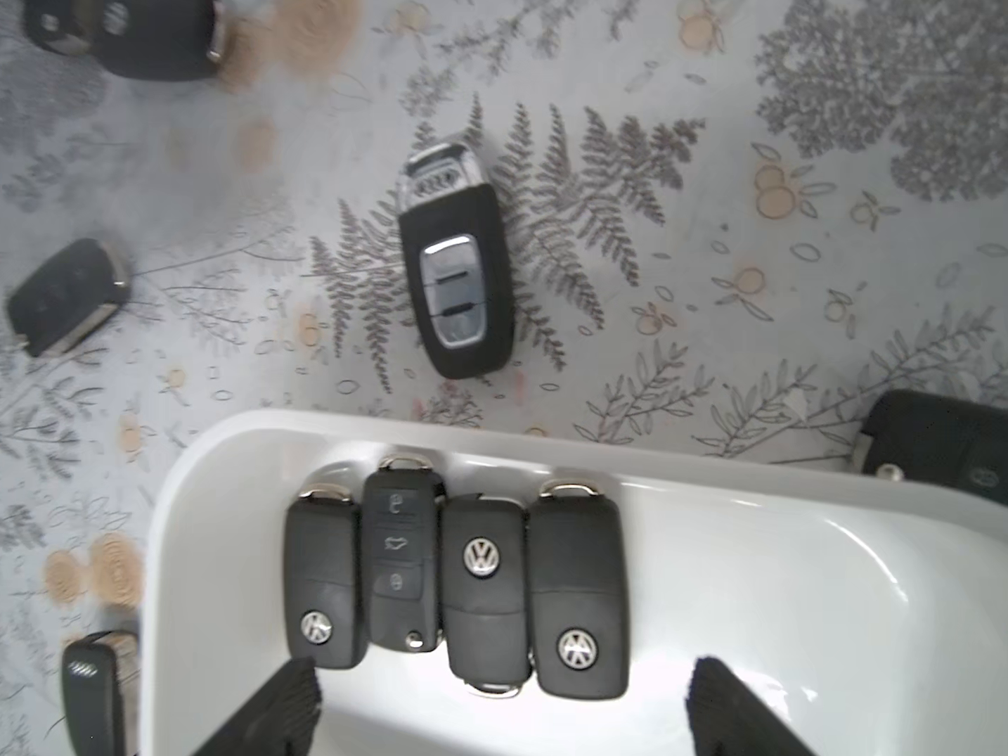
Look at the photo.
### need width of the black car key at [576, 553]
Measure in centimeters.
3.2

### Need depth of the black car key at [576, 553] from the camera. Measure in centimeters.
15.6

